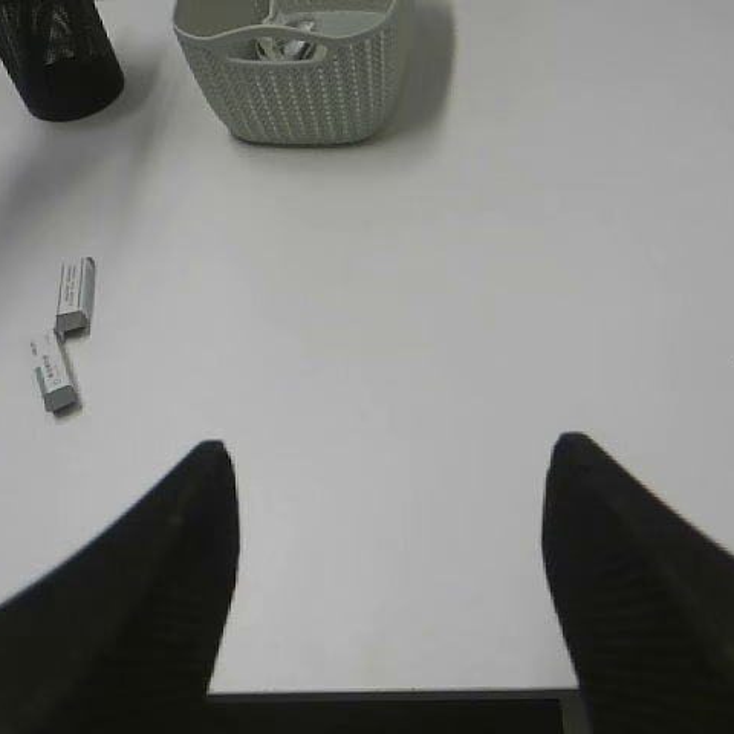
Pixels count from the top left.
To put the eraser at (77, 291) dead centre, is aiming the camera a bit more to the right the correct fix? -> no
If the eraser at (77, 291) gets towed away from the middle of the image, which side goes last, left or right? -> right
